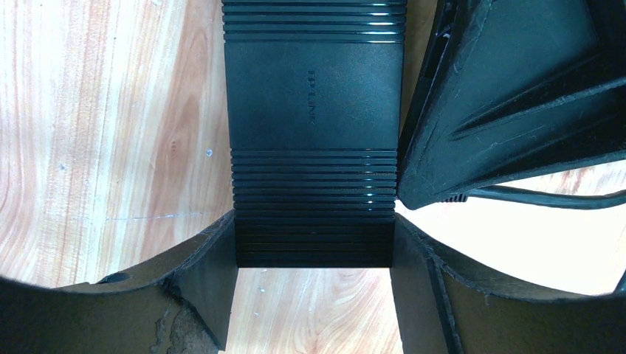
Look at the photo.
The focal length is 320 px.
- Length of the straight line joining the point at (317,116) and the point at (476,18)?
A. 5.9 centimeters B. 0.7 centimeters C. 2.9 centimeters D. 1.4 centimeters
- A
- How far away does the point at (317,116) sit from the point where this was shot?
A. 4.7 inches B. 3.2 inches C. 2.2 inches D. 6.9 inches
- A
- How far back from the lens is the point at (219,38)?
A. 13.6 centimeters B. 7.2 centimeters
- A
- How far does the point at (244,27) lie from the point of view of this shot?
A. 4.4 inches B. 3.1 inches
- A
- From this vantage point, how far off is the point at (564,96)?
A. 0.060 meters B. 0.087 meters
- B
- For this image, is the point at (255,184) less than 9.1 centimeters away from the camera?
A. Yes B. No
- B
